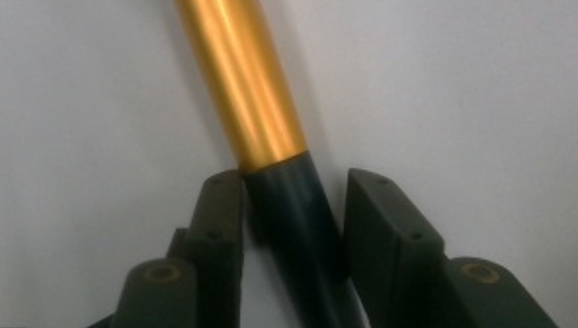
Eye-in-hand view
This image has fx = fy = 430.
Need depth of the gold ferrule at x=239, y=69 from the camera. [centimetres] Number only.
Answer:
8.3
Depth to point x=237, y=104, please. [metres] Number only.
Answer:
0.084
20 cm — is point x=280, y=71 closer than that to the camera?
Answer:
Yes
